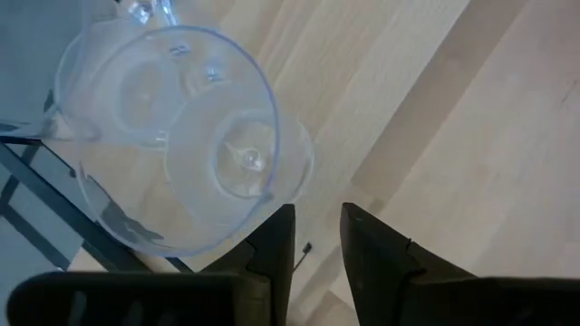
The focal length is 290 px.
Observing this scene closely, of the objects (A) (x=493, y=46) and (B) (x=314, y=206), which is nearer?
(B) (x=314, y=206)

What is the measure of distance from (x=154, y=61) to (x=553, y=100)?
347 mm

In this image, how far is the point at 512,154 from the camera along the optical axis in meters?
0.278

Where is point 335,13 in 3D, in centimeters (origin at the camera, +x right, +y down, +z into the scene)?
(2.6, -9.1, 17.4)

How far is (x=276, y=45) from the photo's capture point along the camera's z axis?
181mm

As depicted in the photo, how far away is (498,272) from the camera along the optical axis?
0.898ft

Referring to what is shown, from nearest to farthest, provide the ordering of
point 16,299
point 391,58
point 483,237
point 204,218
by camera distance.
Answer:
point 16,299
point 391,58
point 204,218
point 483,237

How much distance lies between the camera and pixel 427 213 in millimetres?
291

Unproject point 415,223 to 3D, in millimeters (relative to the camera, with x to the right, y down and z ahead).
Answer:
(123, 57, 293)

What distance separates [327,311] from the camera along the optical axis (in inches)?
12.01

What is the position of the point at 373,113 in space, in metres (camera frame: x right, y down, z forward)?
(0.046, -0.030, 0.165)

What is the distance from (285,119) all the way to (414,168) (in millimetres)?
178

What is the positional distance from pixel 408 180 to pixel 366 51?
170mm

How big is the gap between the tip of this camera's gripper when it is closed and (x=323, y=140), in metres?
0.070

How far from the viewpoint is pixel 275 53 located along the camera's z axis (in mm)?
181

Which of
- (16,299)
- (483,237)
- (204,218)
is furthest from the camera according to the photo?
(483,237)

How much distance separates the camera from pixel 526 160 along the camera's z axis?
275 mm

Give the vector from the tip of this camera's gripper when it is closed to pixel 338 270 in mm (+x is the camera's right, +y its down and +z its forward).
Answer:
(38, 90, 196)

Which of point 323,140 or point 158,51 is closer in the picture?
point 323,140

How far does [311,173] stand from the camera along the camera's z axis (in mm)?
171

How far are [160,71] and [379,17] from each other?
5.60 inches

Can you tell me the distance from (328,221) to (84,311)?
11.23 inches

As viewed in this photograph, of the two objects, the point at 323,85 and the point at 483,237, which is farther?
the point at 483,237

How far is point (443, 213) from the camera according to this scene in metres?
0.288

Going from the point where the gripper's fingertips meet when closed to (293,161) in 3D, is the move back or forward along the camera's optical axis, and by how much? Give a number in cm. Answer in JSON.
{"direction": "forward", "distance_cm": 6.5}

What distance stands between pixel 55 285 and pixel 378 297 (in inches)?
2.49

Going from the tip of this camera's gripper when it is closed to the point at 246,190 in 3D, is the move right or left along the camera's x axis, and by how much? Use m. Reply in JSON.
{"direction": "left", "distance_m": 0.039}
